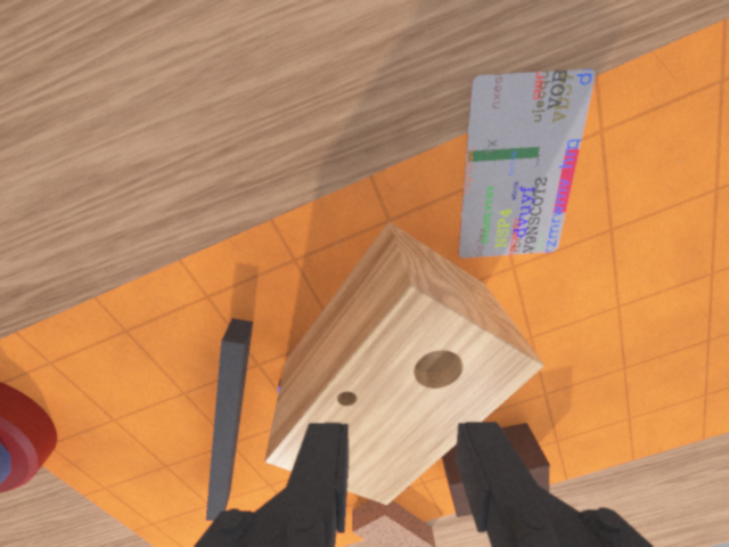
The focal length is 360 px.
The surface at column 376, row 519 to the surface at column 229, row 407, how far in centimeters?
15.6 cm
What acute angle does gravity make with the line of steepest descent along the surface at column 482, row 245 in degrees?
90°
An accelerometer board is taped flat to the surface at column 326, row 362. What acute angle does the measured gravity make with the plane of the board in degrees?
0°
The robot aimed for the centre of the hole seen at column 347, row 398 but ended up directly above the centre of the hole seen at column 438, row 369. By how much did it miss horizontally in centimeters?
3.9 cm
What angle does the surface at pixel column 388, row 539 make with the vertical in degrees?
90°
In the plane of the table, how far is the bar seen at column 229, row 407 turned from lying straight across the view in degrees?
76°
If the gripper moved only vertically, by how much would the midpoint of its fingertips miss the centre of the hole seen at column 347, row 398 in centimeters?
2.5 cm
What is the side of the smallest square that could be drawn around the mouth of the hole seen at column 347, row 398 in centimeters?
0.8 cm
